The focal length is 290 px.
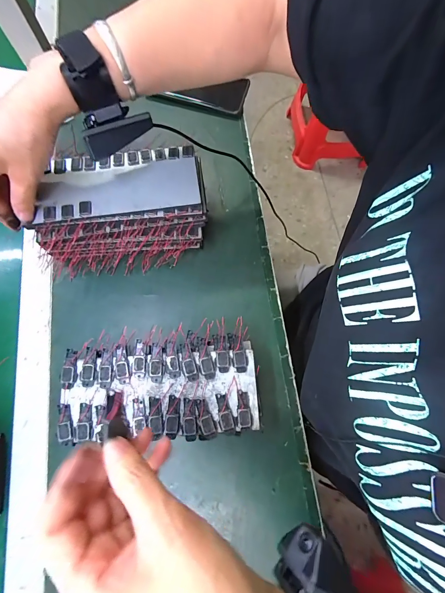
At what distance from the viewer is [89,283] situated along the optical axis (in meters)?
0.384

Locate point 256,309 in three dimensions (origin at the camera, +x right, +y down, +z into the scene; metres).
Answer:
(0.045, 0.017, 0.381)

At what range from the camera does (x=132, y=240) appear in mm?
359

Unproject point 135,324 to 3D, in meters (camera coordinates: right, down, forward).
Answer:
(-0.114, 0.036, 0.376)

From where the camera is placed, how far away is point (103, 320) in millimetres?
375

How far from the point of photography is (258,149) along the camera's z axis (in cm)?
122.5

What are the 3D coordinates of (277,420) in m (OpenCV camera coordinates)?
(0.067, 0.150, 0.348)

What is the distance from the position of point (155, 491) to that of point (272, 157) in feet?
4.339

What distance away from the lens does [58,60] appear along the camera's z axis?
228mm

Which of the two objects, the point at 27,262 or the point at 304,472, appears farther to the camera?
the point at 27,262

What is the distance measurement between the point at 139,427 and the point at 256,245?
0.268m

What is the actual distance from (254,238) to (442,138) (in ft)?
0.807

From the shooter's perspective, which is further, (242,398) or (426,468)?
(242,398)

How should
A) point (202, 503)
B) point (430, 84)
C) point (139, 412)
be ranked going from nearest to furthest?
point (430, 84) < point (139, 412) < point (202, 503)

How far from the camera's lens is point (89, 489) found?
172mm

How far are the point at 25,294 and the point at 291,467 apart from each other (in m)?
0.397

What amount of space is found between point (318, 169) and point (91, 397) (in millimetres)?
1263

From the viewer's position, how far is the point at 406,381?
0.188 m

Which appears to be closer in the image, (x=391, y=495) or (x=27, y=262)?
(x=391, y=495)

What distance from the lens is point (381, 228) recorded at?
0.706ft

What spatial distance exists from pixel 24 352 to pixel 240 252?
0.306 metres

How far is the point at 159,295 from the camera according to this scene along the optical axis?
387mm

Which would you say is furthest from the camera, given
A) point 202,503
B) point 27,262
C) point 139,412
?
point 27,262
